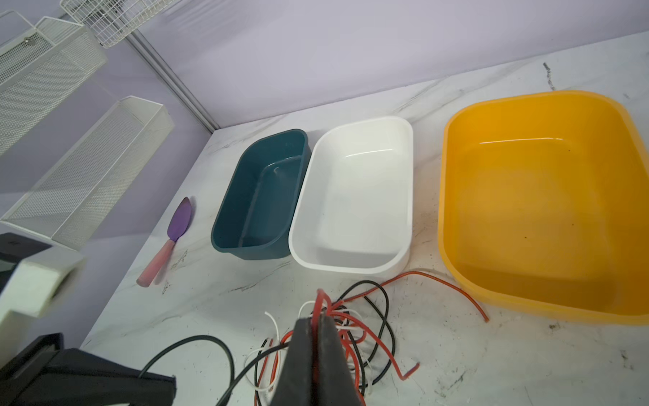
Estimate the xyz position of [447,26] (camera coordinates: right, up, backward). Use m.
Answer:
(0.221, 0.299, -0.437)

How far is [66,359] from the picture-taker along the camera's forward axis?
0.533 feet

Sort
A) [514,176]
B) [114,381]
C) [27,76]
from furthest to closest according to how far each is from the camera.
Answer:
[27,76]
[514,176]
[114,381]

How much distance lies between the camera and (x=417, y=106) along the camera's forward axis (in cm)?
47.1

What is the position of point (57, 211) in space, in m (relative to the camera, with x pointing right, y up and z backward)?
(-0.553, -0.016, -0.477)

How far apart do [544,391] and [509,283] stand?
8.5 centimetres

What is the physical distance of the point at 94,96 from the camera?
1.740 ft

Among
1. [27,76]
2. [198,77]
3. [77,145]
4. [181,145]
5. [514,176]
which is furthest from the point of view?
[181,145]

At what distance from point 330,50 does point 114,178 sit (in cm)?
51.2

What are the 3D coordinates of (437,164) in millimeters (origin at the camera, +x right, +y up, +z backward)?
(175, 57, -385)

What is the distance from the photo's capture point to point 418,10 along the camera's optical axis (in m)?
0.427

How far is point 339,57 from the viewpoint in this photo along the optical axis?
0.530 m

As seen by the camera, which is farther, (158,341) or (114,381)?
(158,341)

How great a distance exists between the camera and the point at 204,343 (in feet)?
1.263

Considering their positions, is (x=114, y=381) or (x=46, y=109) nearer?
(x=114, y=381)

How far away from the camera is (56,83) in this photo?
0.393m

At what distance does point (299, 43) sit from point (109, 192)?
1.610 feet

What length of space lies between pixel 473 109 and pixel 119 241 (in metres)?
0.799

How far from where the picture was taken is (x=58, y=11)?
1.571ft

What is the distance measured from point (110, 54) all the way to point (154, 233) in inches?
17.19

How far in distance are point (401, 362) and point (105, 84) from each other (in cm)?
81.1

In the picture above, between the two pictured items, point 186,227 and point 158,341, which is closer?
point 158,341

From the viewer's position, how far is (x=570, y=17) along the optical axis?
39.2cm
